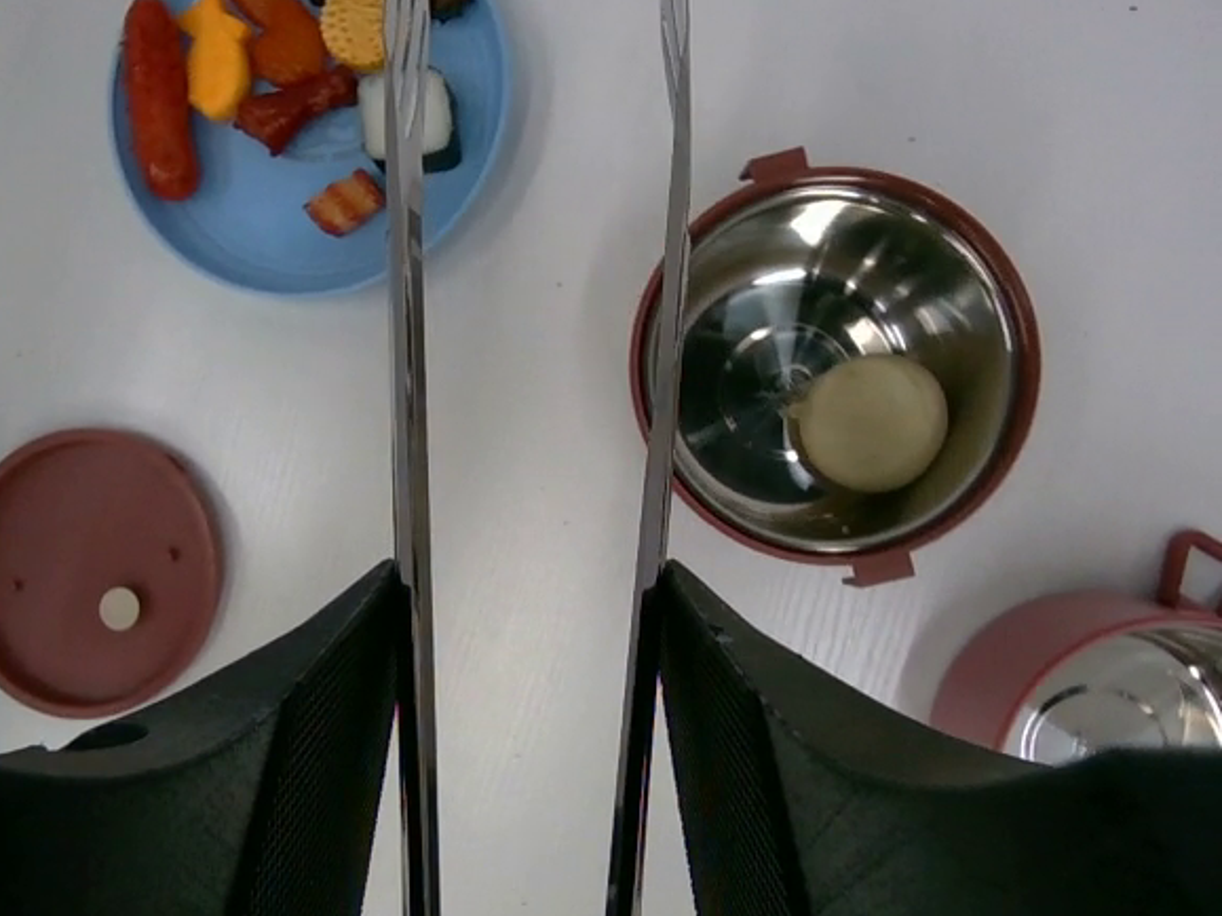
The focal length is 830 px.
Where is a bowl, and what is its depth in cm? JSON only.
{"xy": [826, 269], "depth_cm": 36.3}
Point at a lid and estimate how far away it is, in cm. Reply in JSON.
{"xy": [89, 554], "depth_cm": 41.9}
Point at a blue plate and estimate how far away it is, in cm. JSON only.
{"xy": [243, 229], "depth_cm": 41.5}
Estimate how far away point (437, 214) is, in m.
0.402
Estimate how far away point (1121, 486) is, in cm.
37.3
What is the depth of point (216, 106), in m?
0.403
